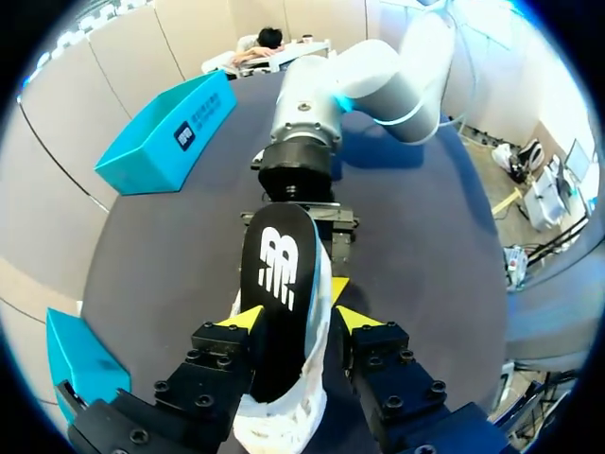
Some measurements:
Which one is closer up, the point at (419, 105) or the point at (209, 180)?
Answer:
The point at (419, 105)
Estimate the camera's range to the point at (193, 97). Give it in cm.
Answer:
33.6 cm
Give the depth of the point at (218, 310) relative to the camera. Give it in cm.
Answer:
24.8 cm
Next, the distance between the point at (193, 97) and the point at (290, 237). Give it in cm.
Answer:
44.5 cm
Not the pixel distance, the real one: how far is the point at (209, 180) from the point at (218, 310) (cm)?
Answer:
25.6 cm
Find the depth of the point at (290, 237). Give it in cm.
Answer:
13.5 cm
